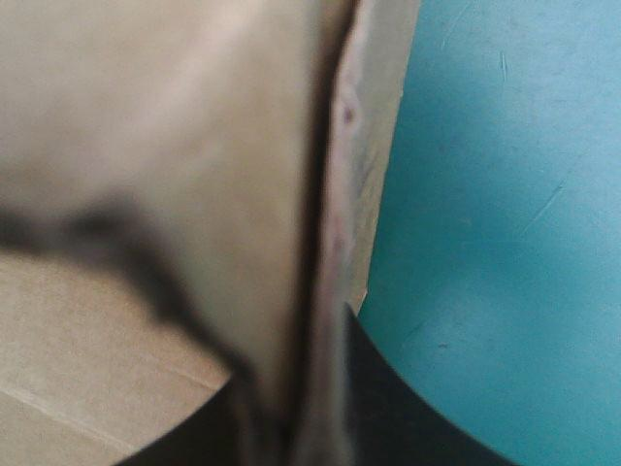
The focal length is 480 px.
- What distance is pixel column 536, row 93 from the camera at?
- About 18.4 centimeters.
- Is pixel column 398, row 190 or pixel column 565, row 113 the nearer one?
- Pixel column 565, row 113.
- Calculate the distance from pixel column 617, row 55 to pixel column 536, row 93.
- About 2.8 centimeters.
- Let me know the depth of pixel column 416, row 258.
- About 20.8 centimeters.
- Distance between pixel column 565, row 113 and pixel column 416, row 258 please
- About 8.0 centimeters.
- Pixel column 617, row 55 is less than 10 centimeters from camera, true?
- No.
- Depth to pixel column 605, row 108, please.
- About 17.5 centimeters.
- I need to know if pixel column 593, row 413 is closer than 10 centimeters to the camera.
- No.
